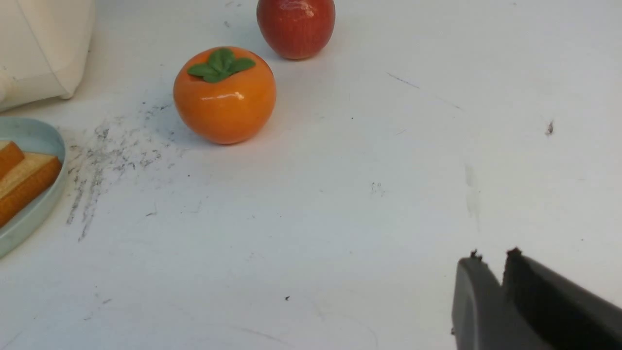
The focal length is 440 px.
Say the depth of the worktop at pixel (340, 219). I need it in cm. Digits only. 30.1
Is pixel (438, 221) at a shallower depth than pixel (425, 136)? yes
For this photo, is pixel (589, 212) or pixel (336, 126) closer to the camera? pixel (589, 212)
